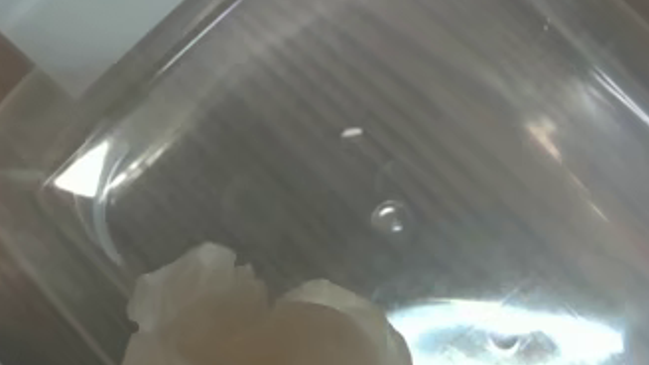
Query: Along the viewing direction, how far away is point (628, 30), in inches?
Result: ~9 inches
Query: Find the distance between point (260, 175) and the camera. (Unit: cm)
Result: ~21 centimeters
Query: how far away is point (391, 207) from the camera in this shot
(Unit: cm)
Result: ~21 centimeters
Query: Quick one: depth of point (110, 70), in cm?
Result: ~20 centimeters
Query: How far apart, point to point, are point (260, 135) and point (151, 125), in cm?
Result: ~4 centimeters
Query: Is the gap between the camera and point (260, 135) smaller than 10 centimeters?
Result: No
